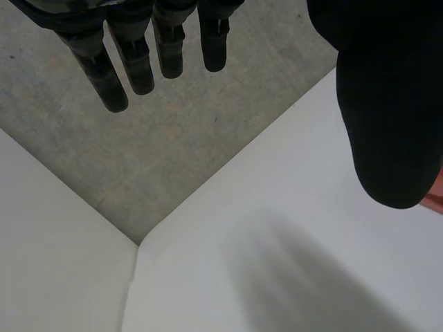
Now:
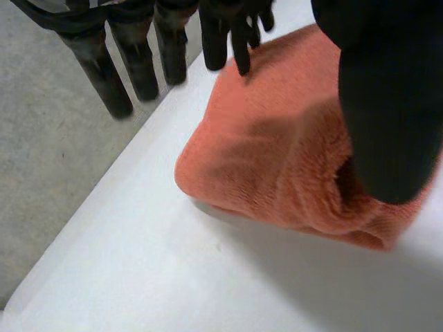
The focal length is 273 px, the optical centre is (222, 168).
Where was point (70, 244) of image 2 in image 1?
[215, 200]
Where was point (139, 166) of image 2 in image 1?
[301, 138]
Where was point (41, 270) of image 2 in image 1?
[180, 219]
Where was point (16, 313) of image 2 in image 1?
[158, 249]
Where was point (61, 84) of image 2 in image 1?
[231, 52]
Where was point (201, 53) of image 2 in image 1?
hidden
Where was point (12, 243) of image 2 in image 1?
[158, 189]
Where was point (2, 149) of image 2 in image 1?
[171, 104]
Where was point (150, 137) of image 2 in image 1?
[309, 114]
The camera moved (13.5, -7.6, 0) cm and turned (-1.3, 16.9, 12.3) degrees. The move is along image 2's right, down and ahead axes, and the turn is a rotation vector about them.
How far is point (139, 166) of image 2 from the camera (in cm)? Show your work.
Same point in image 1: (301, 138)
Lens distortion: small
Without the rotation = (301, 138) rotated by (1.3, -16.9, -12.3) degrees = (211, 126)
Parallax in x = 211 - 139 = 72 px
Pixels from centre = 211 - 222 = -11 px
Depth = (focal length * move right - pixels from centre * move ahead) / parallax = (273 * 13.5 - (-11) * 0) / 72 = (3685.5 - 0) / 72 = 3685.5 / 72 = 51.2 cm
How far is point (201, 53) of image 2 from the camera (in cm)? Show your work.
Same point in image 1: hidden, so can't triangulate
Depth by eye ~ 72.2 cm
